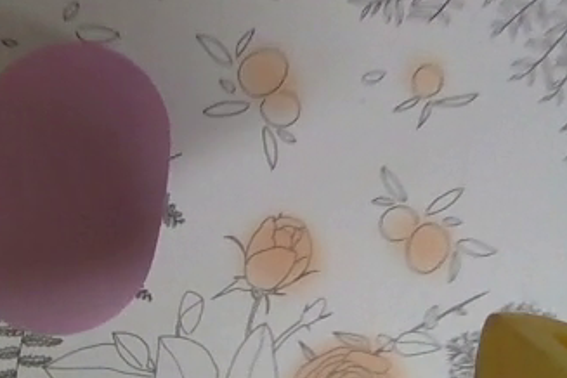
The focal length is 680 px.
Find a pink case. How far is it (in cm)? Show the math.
Location: (63, 188)
Edges: (35, 331), (95, 42)
Size in the image = √((95 − 35)² + (331 − 42)²) = 295 px
Real size ≈ 5.9 cm
Distance = focal length × real size / size in the image = 680 × 5.9 / 295 = 13.6 cm
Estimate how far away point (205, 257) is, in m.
0.16
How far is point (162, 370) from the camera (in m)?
0.16
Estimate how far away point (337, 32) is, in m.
0.17
